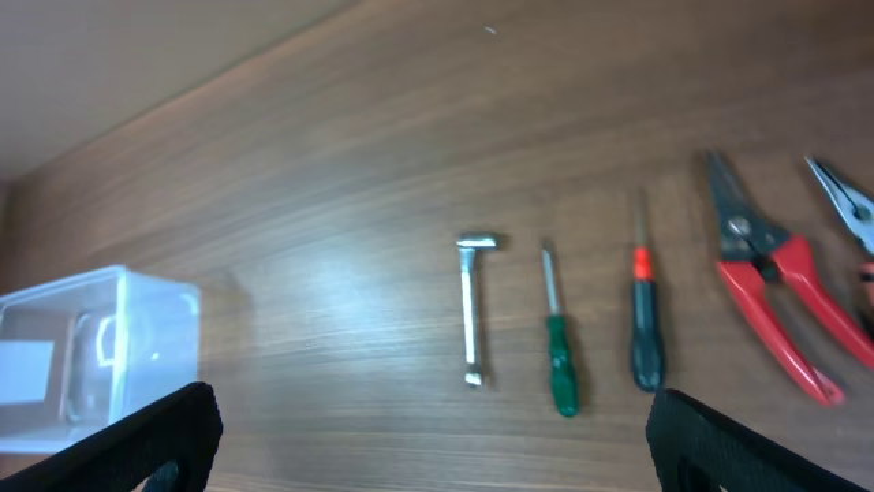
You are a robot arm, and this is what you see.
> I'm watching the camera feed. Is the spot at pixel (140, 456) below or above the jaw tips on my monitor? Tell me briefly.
The spot at pixel (140, 456) appears below the jaw tips in the image.
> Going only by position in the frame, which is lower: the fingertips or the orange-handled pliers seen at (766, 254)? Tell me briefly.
In the frame, the fingertips appear lower than the orange-handled pliers seen at (766, 254).
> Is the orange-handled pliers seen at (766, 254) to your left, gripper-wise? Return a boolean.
False
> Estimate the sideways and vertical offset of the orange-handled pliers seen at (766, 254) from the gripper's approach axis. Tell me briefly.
You'd move 215 mm right and 53 mm down.
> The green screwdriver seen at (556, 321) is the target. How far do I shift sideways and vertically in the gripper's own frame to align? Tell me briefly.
The gripper should go 92 mm right and 122 mm down.
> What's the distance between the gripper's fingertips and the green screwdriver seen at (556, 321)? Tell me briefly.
Around 260 mm, I'd say.
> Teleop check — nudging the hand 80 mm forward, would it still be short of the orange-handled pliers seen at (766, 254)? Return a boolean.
True
